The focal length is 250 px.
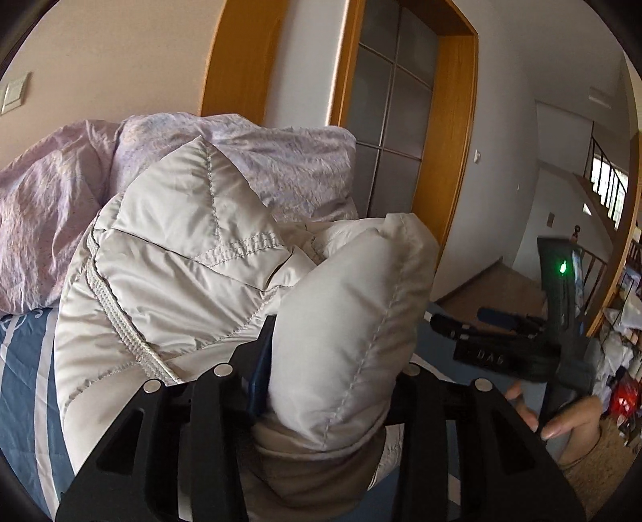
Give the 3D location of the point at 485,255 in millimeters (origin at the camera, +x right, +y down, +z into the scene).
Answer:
(1661, -54, 2076)

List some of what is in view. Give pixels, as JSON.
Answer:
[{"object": "padded jacket", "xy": [225, 257]}]

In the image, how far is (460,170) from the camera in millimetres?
1173

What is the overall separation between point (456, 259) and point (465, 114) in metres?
1.014

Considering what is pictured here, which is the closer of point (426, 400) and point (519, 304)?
point (426, 400)

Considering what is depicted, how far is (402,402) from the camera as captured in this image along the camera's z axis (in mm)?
67

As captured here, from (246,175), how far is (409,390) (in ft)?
1.420

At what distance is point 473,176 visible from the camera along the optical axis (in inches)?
50.79

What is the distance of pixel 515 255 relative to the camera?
3.281 metres

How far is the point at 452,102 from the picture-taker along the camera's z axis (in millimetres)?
1078

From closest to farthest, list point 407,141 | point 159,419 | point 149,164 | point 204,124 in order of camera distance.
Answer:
point 159,419 → point 149,164 → point 204,124 → point 407,141

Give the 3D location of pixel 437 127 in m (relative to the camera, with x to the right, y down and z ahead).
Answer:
(0.709, -0.798, 1.208)

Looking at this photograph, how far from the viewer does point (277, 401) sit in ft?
0.214

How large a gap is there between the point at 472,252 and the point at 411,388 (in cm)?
212.5

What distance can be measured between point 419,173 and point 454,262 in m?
0.680

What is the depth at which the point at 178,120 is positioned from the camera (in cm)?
33.9

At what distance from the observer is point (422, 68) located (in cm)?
104.2

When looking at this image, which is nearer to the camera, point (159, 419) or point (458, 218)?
point (159, 419)
